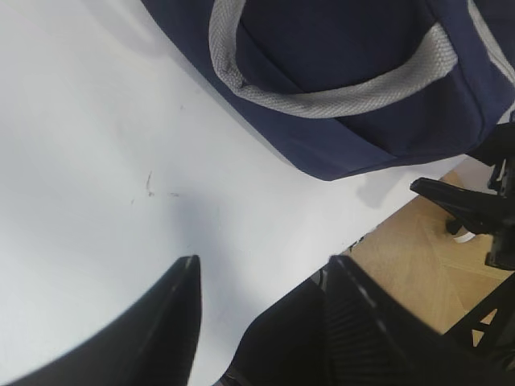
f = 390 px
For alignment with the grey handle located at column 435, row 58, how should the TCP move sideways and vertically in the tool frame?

7.2 centimetres to the right, then 6.0 centimetres up.

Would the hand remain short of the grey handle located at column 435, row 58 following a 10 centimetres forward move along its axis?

No.

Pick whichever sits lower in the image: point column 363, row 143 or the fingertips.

The fingertips.

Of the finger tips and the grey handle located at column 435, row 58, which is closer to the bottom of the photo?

The finger tips.

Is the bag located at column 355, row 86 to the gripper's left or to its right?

Right.

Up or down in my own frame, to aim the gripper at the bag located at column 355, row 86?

Up.

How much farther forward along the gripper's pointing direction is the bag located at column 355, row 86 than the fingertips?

11.3 centimetres.

